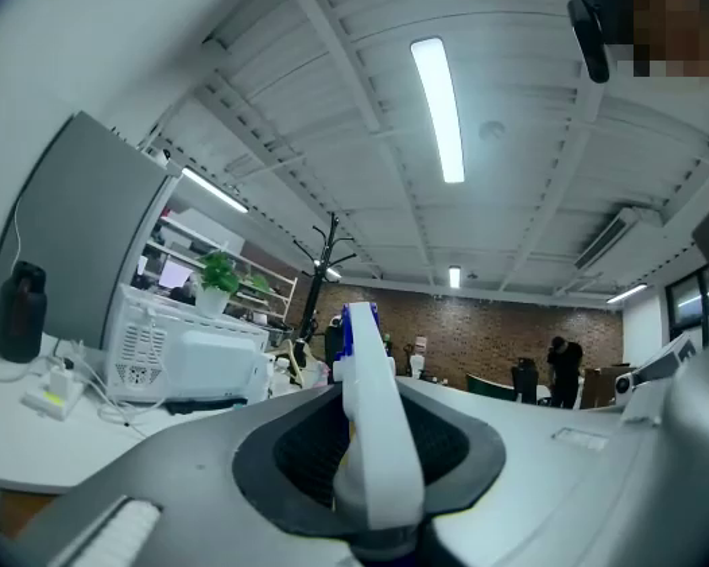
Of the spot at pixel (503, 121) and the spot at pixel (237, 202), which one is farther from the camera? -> the spot at pixel (237, 202)
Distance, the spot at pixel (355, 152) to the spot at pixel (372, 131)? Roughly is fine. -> approximately 0.5 metres
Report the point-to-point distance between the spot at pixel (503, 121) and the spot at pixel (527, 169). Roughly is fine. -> approximately 0.6 metres
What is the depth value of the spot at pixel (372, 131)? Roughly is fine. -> approximately 1.4 metres
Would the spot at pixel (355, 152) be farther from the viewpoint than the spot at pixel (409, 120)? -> yes
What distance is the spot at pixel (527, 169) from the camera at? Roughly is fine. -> approximately 1.4 metres
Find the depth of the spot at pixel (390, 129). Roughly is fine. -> approximately 1.4 metres
